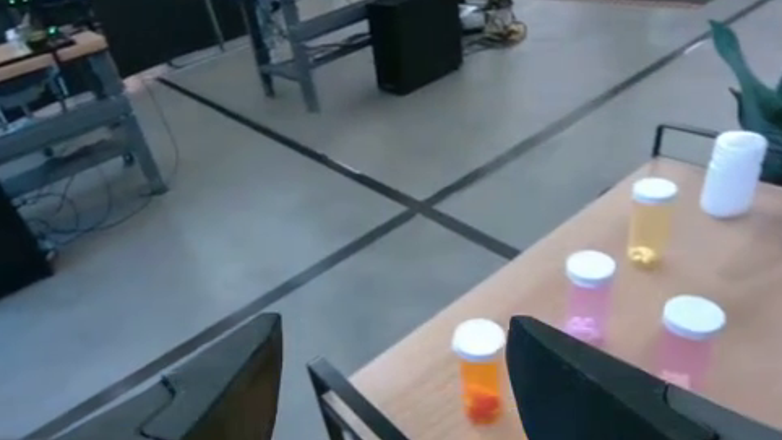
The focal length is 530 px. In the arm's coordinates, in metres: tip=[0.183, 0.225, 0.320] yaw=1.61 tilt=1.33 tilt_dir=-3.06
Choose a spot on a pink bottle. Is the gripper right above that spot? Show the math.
Pink bottle: pixel (695, 317)
Where the gripper would land: below the image
Offset right in the image ≈ 0.142 m
Offset up in the image ≈ 0.123 m
Image right, in the arm's axes = (cos(yaw), sin(yaw)) = (cos(1.61), sin(1.61)) = (-0.039, 0.999)
Image up, in the arm's axes = (-sin(yaw), cos(yaw)) = (-0.999, -0.039)
Move = offset right × image right + offset up × image up = 0.142 × (-0.039, 0.999) + 0.123 × (-0.999, -0.039) = (-0.128, 0.137) m
Target = tip + move = (0.183, 0.225) + (-0.128, 0.137) = (0.055, 0.362) m
Length of the move = √((-0.128)² + 0.137²) = 0.187 m
Lined up (within 0.02 m)? 0.187 ≥ 0.02, so no
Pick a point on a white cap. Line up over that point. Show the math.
White cap: pixel (477, 341)
Where the gripper would land: below the image
Offset right in the image ≈ 0.031 m
Offset up in the image ≈ 0.123 m
Image right, in the arm's axes = (cos(yaw), sin(yaw)) = (cos(1.61), sin(1.61)) = (-0.039, 0.999)
Image up, in the arm's axes = (-sin(yaw), cos(yaw)) = (-0.999, -0.039)
Move = offset right × image right + offset up × image up = 0.031 × (-0.039, 0.999) + 0.123 × (-0.999, -0.039) = (-0.124, 0.026) m
Target = tip + move = (0.183, 0.225) + (-0.124, 0.026) = (0.059, 0.251) m
Length of the move = √((-0.124)² + 0.026²) = 0.127 m
Already lined up (within 0.02 m)? 0.127 ≥ 0.02, so no
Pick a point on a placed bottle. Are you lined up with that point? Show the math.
Placed bottle: pixel (654, 190)
Where the gripper would land: below the image
Offset right in the image ≈ 0.174 m
Offset up in the image ≈ 0.241 m
Image right, in the arm's axes = (cos(yaw), sin(yaw)) = (cos(1.61), sin(1.61)) = (-0.039, 0.999)
Image up, in the arm's axes = (-sin(yaw), cos(yaw)) = (-0.999, -0.039)
Move = offset right × image right + offset up × image up = 0.174 × (-0.039, 0.999) + 0.241 × (-0.999, -0.039) = (-0.248, 0.164) m
Target = tip + move = (0.183, 0.225) + (-0.248, 0.164) = (-0.065, 0.389) m
Length of the move = √((-0.248)² + 0.164²) = 0.297 m
Lined up (within 0.02 m)? 0.297 ≥ 0.02, so no
